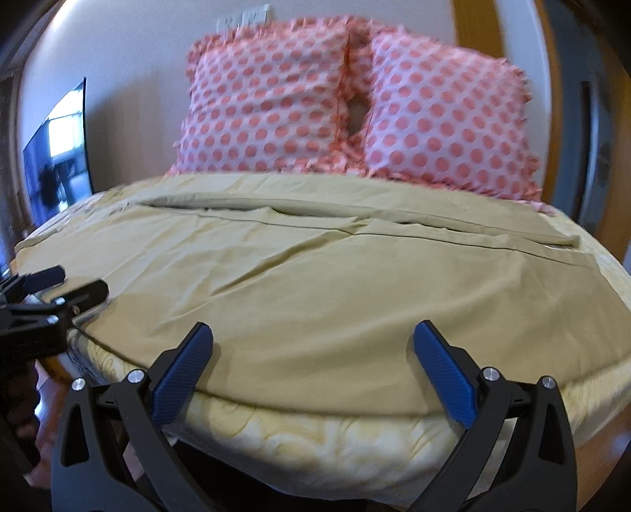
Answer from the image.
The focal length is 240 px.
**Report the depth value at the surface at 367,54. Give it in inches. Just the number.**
15.8

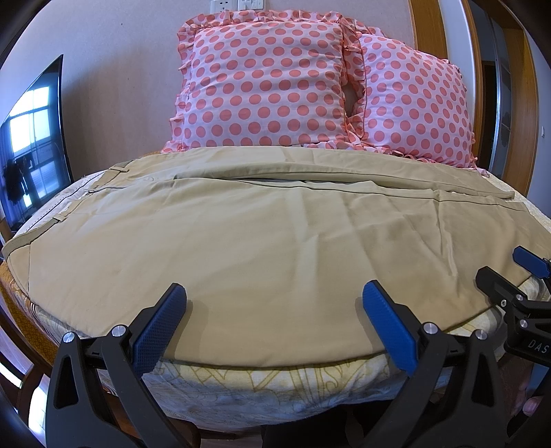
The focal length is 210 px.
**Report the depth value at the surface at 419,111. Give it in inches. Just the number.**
14.9

